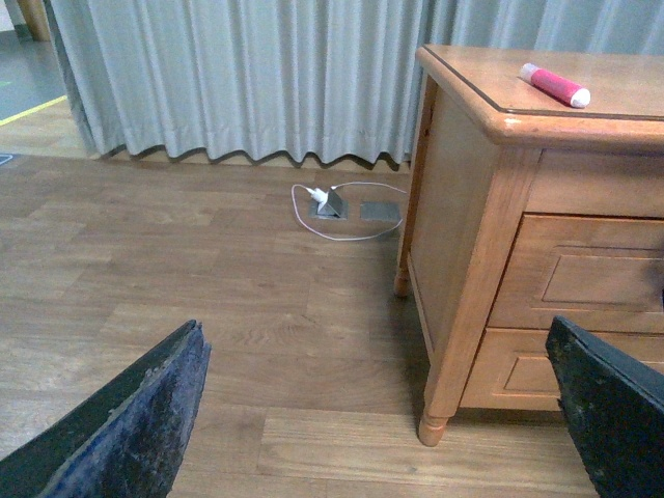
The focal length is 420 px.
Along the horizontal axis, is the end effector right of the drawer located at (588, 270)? No.
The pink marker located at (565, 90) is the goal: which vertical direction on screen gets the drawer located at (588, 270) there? up
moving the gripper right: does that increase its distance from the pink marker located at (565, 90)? No.
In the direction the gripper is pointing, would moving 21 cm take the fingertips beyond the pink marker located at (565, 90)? No.
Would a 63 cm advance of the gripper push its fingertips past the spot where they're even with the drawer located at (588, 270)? Yes.
